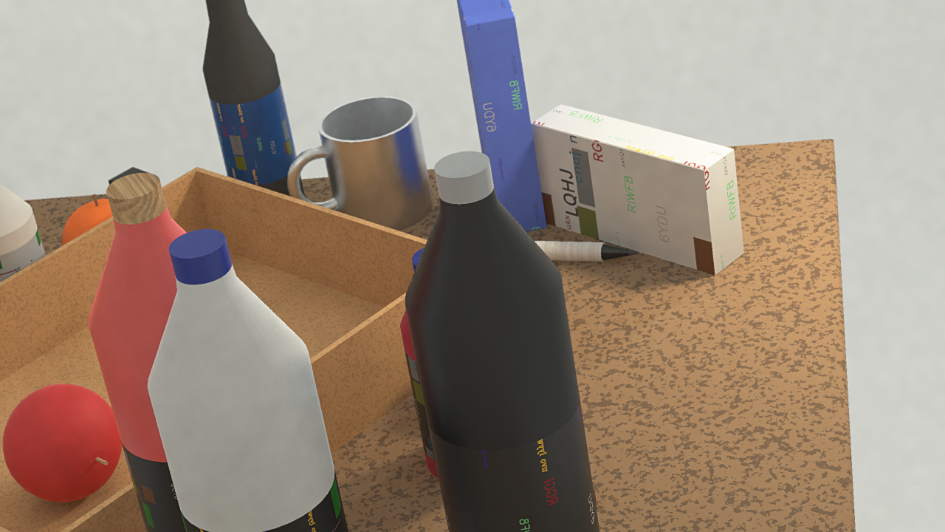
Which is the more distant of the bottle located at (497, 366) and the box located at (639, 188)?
the box
